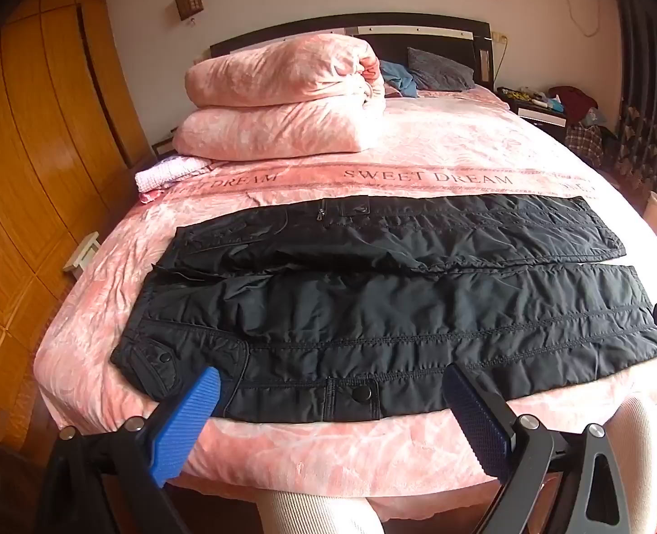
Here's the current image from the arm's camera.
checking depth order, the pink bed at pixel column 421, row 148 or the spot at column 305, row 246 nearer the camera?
spot at column 305, row 246

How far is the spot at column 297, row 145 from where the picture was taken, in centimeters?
71.8

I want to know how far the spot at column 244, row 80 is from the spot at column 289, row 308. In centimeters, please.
71.1

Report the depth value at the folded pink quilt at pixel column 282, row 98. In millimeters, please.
673

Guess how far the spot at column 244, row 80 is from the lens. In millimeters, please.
660

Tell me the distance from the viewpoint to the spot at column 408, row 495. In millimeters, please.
198

